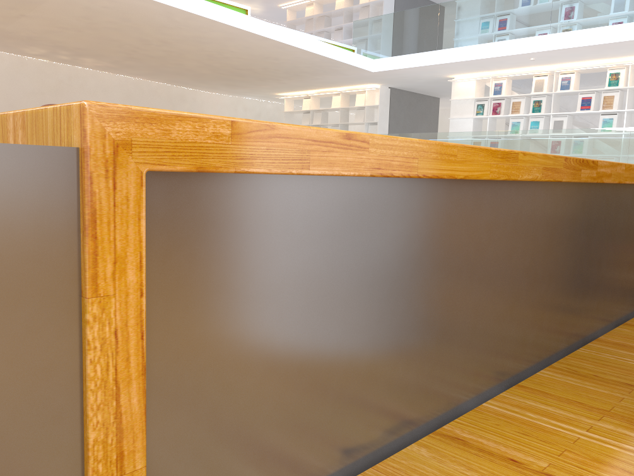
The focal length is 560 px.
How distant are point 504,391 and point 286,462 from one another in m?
0.54

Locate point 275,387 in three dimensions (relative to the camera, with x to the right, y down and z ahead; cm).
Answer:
(-4, 15, 58)

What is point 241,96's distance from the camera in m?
13.8

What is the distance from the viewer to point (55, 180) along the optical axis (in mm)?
401

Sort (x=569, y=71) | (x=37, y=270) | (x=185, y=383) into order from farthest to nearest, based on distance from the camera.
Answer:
(x=569, y=71)
(x=185, y=383)
(x=37, y=270)

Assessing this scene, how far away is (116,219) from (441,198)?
0.48 meters

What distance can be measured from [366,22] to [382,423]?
33.5 ft

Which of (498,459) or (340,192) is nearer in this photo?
(340,192)

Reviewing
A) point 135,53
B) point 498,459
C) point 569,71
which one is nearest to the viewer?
point 498,459

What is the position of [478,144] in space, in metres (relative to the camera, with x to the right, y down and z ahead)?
(1.03, -0.60, 3.58)

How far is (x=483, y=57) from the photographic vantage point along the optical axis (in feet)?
27.6

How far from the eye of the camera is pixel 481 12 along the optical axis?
8525 millimetres

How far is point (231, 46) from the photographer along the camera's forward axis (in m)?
9.01

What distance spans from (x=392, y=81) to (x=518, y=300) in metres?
10.3

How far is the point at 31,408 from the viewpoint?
0.40 meters

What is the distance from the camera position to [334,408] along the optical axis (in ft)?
2.15

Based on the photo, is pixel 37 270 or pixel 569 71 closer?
pixel 37 270

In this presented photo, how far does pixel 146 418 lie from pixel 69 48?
10665 millimetres

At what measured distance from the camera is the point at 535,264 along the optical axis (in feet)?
3.38

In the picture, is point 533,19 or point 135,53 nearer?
point 533,19

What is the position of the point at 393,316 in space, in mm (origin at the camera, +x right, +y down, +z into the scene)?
(99, 101, 721)

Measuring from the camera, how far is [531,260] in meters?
1.02

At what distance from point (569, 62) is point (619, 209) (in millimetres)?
8184
